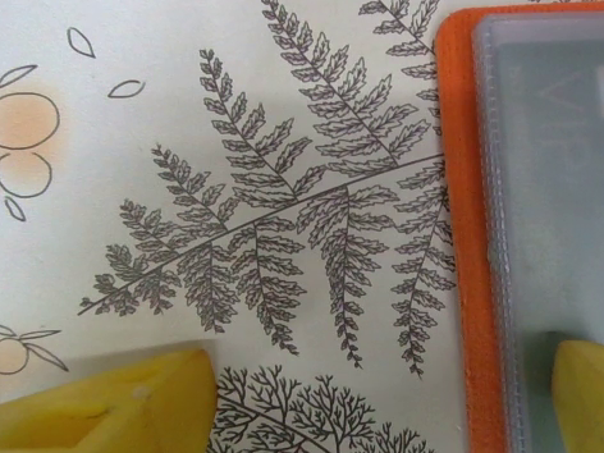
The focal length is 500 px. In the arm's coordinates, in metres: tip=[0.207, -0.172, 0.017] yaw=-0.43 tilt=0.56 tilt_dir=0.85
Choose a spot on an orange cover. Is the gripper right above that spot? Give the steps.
Orange cover: at (454, 45)
Going straight down, the gripper lands at: (376, 361)
Offset right in the picture ≈ 0.017 m
Offset up in the picture ≈ 0.065 m
Picture right, in the arm's axes = (cos(yaw), sin(yaw)) = (cos(-0.43), sin(-0.43)) = (0.909, -0.417)
Picture up, in the arm's axes = (-sin(yaw), cos(yaw)) = (0.417, 0.909)
Move = offset right × picture right + offset up × picture up = 0.017 × (0.909, -0.417) + 0.065 × (0.417, 0.909) = (0.043, 0.052) m
Target = tip + move = (0.207, -0.172) + (0.043, 0.052) = (0.250, -0.120) m
Length of the move = √(0.043² + 0.052²) = 0.067 m
Lined up (within 0.02 m)? 0.067 ≥ 0.02, so no
